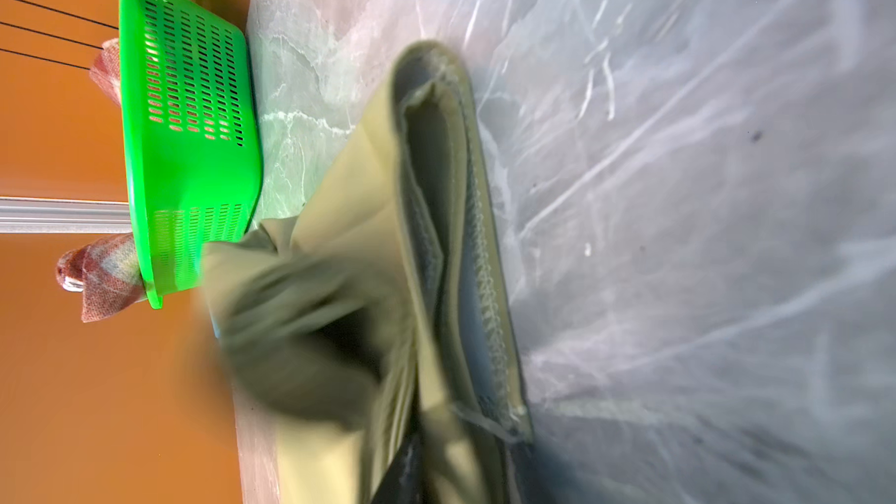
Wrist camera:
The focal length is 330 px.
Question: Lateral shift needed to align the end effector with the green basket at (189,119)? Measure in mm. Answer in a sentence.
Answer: The horizontal offset in the image from the tool tip to the green basket at (189,119) is 237 mm left.

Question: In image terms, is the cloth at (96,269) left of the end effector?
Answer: Yes

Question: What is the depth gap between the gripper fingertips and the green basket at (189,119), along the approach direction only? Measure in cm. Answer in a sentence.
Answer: Only counting the approach direction, the green basket at (189,119) is forward of the fingertip plane by 25.5 cm.

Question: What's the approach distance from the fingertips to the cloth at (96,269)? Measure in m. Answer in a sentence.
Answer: Looking down the gripper's axis, the fingertips are behind the cloth at (96,269) by 0.235 m.

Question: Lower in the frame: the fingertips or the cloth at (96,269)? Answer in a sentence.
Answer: The fingertips are lower in the frame.

